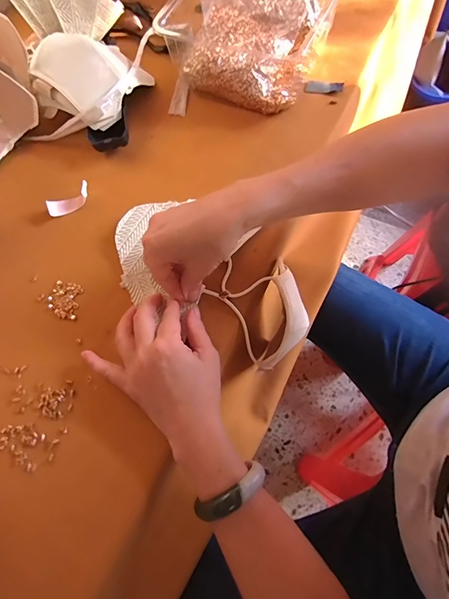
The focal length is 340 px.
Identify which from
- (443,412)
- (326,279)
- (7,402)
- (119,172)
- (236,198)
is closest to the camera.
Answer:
(236,198)

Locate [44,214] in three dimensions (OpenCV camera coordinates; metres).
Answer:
(-0.223, -0.105, 0.419)

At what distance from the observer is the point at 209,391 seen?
306mm

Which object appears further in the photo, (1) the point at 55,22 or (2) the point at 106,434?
(1) the point at 55,22

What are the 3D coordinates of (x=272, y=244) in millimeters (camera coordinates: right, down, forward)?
(55, -64, 393)

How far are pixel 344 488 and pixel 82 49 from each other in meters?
0.794

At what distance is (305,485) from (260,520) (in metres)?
0.731

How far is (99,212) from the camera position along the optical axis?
41.7cm

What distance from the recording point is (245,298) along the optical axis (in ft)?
1.194

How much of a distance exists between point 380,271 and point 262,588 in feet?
3.314

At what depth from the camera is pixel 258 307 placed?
0.480m

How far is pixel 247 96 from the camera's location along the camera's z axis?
0.429 m

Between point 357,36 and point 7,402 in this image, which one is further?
point 357,36

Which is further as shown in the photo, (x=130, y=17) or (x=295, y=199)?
(x=130, y=17)

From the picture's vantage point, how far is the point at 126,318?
347 millimetres

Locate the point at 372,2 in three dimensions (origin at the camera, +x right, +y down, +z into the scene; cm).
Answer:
(21.5, -43.1, 49.3)

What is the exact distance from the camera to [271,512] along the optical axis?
302mm

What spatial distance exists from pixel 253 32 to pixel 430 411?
0.510 meters

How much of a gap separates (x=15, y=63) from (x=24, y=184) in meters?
0.173

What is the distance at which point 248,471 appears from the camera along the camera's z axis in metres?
0.301

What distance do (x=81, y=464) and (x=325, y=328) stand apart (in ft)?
1.149

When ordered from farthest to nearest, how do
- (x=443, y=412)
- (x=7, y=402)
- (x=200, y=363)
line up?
(x=443, y=412) > (x=7, y=402) > (x=200, y=363)

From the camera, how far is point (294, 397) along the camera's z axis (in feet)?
3.253
